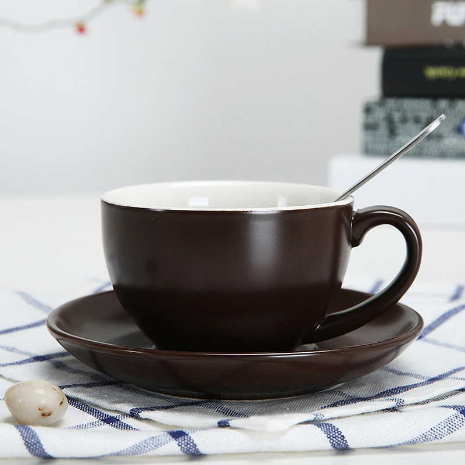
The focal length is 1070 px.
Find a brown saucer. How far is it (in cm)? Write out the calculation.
Position in the image: (227, 371)
Endpoints: (58, 342), (396, 356)
Size in pixels = sqrt((396 - 58)^2 + (356 - 342)^2) = 338 px
True size ≈ 13.1 cm
Depth = focal length * true size / size in pixels = 1070 * 13.1 / 338 = 41.5 cm
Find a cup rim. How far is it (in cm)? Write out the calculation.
Position in the image: (118, 202)
Endpoints: (100, 197), (351, 197)
Size in pixels = 351 - 100 = 251 px
True size ≈ 11.1 cm
Depth = focal length * true size / size in pixels = 1070 * 11.1 / 251 = 47.3 cm
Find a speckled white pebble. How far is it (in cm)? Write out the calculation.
Position in the image: (36, 403)
Endpoints: (4, 397), (67, 407)
Size in pixels = sqrt((67 - 4)^2 + (407 - 397)^2) = 64 px
True size ≈ 2.4 cm
Depth = focal length * true size / size in pixels = 1070 * 2.4 / 64 = 40.1 cm
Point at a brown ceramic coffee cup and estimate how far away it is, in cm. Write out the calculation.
Position in the image: (241, 263)
Endpoints: (106, 258), (418, 267)
Size in pixels = sqrt((418 - 106)^2 + (267 - 258)^2) = 312 px
True size ≈ 12.8 cm
Depth = focal length * true size / size in pixels = 1070 * 12.8 / 312 = 43.9 cm
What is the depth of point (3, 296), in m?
0.57
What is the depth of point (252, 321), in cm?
43.7
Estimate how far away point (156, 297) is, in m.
0.44
